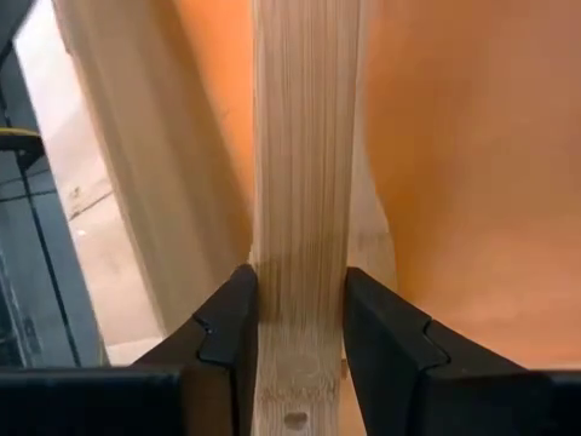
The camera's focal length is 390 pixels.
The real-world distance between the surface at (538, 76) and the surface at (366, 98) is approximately 5.7 cm.
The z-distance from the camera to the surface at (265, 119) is 8.6 cm.
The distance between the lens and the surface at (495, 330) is 14.4 cm.
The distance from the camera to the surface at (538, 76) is 12.7 cm.
